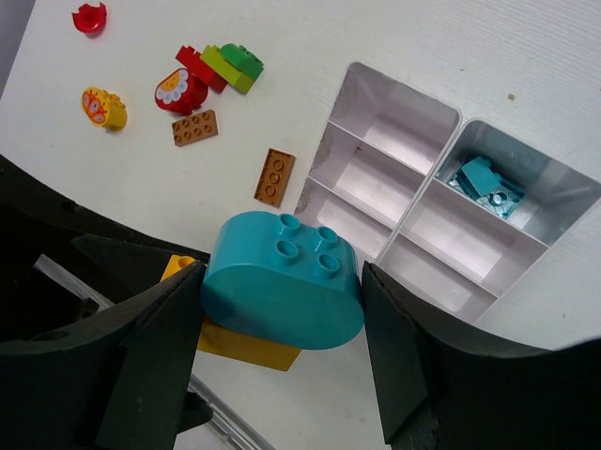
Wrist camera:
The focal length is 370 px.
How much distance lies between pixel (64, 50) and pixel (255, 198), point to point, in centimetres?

Best guess: 42cm.

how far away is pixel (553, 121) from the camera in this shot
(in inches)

Depth: 14in.

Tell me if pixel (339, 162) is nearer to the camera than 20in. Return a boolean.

true

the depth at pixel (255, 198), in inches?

I'd estimate 18in.

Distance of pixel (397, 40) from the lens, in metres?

That's 0.39m.

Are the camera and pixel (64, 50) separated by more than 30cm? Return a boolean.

true

